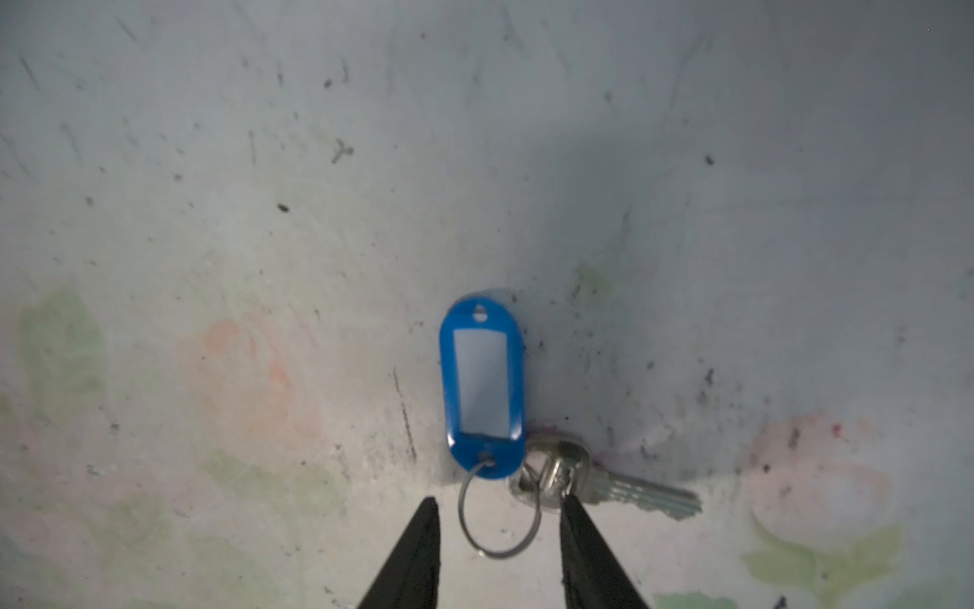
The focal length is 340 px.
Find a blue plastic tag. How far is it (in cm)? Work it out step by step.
Location: (482, 347)
Edge pixels: (480, 297), (484, 477)
Apparent size = sqrt((484 - 480)**2 + (477 - 297)**2) = 180 px
Actual size ~ 4.8 cm
Distance = focal length * actual size / apparent size = 340 * 4.8 / 180 = 9.1 cm
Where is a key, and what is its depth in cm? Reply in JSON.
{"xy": [569, 474], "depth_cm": 9.4}
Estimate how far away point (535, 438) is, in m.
0.10
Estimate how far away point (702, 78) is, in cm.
6.6
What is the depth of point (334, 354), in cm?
9.5
